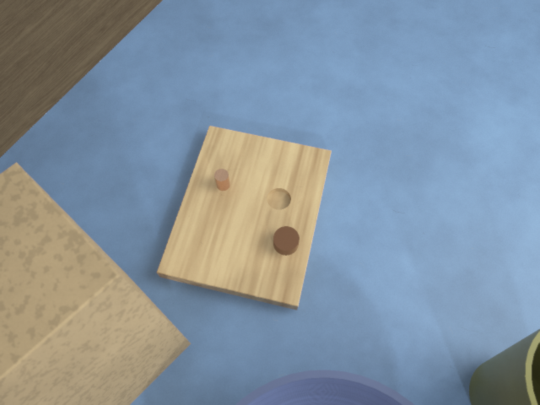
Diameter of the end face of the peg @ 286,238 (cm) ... 2.0 cm
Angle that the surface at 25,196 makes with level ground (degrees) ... 0 deg
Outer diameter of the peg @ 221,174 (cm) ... 1.2 cm
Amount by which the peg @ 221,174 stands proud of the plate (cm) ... 1.7 cm
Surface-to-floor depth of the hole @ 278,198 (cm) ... 0.6 cm
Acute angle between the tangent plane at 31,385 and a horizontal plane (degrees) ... 90 deg
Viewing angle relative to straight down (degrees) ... 25 deg
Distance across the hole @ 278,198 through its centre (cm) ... 2.0 cm
